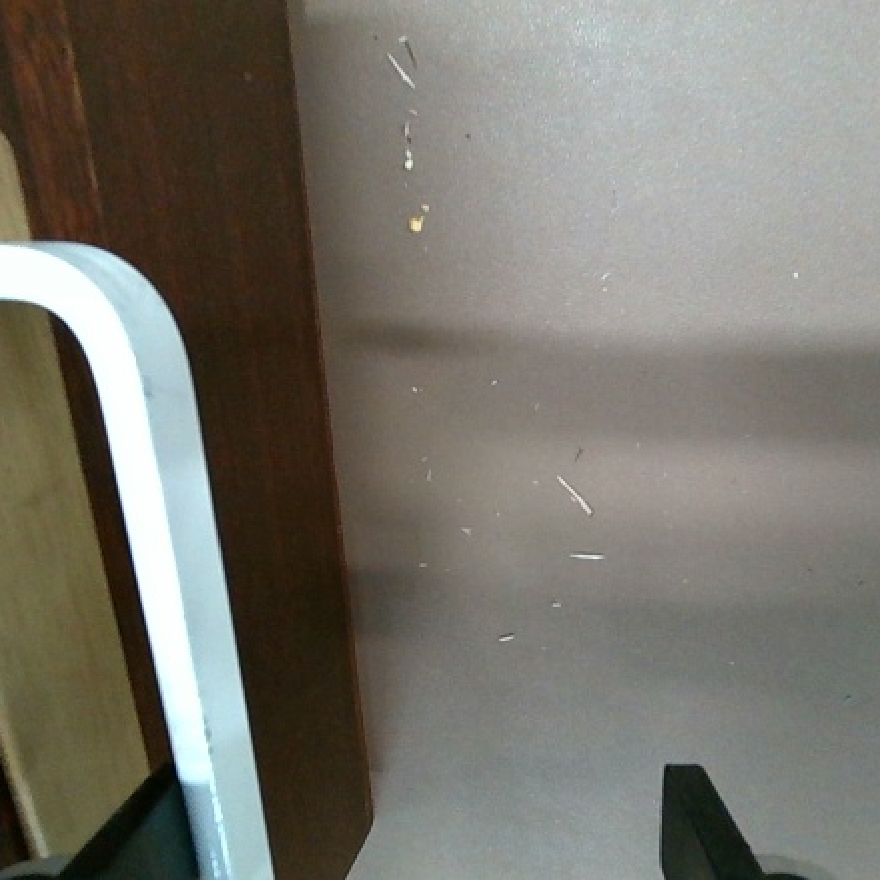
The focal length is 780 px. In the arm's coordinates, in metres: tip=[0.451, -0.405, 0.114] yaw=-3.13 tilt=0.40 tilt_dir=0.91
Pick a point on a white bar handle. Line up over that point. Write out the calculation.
White bar handle: at (137, 504)
Spot straight below the gripper: (543, 534)
Gap right in the picture ≈ -0.038 m
Gap up in the picture ≈ 0.072 m
Picture right, in the arm's axes = (cos(yaw), sin(yaw)) = (cos(-3.13), sin(-3.13)) = (-1.000, -0.012)
Picture up, in the arm's axes = (-sin(yaw), cos(yaw)) = (0.012, -1.000)
Move = gap right × picture right + gap up × picture up = -0.038 × (-1.000, -0.012) + 0.072 × (0.012, -1.000) = (0.039, -0.072) m
Target = tip + move = (0.451, -0.405) + (0.039, -0.072) = (0.490, -0.477) m
Distance to move = √(0.039² + (-0.072)²) = 0.082 m
Lined up to begin with (within 0.02 m)? 0.082 ≥ 0.02, so no
